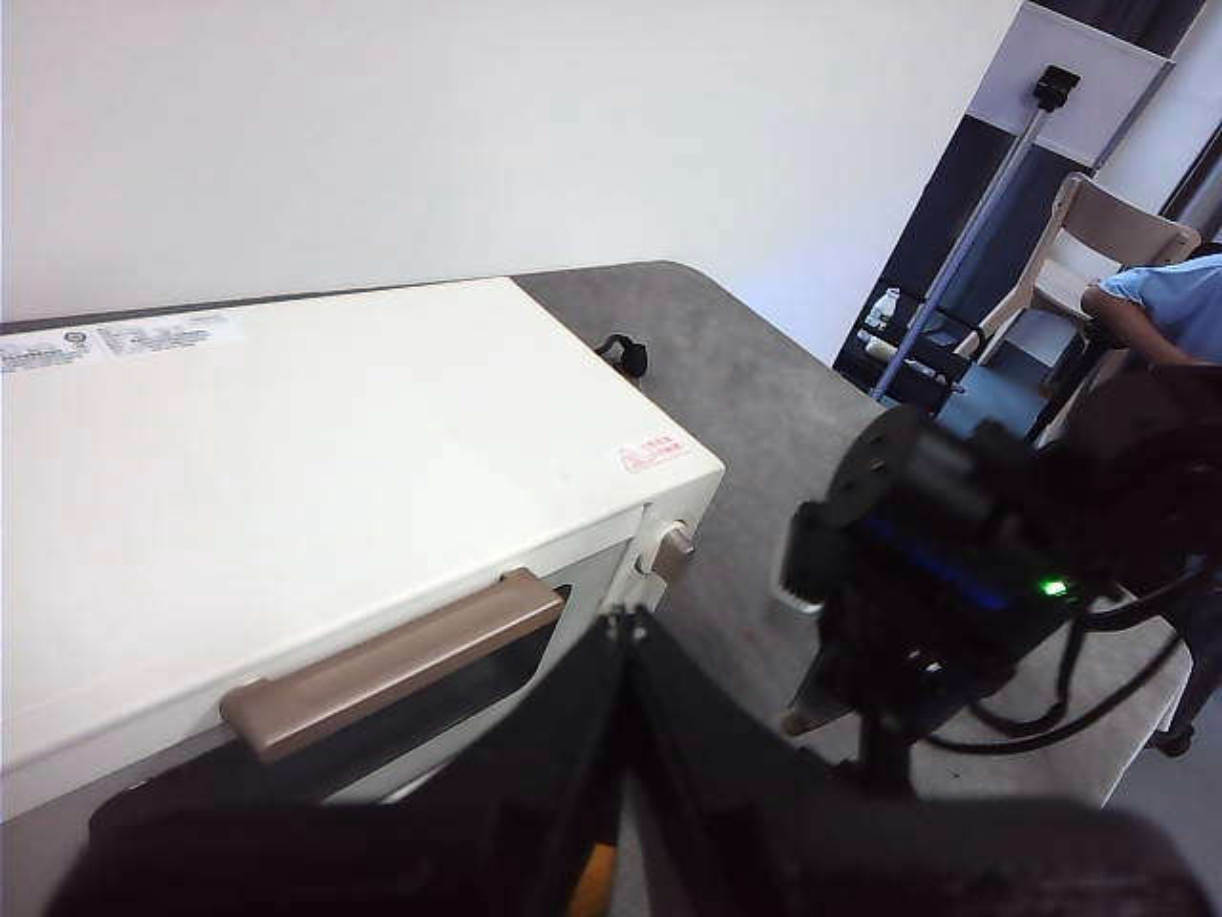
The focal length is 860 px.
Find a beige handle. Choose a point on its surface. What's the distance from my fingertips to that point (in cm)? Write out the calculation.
Where the fingertips would meet: pixel (632, 667), depth ≈ 12.3 cm
Beige handle: pixel (281, 715), depth ≈ 29.0 cm
Forward = object depth - fingertip depth = 29.0 - 12.3 = 16.7 cm
Right of the fingertips ≈ -11.6 cm
Down from the fingertips ≈ 5.6 cm
Straight-line distance = √(forward² + right² + down²) = √(16.7² + (-11.6)² + 5.6²) = 21.1 cm
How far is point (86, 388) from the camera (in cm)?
36.4
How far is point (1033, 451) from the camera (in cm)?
35.7
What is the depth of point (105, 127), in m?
0.63
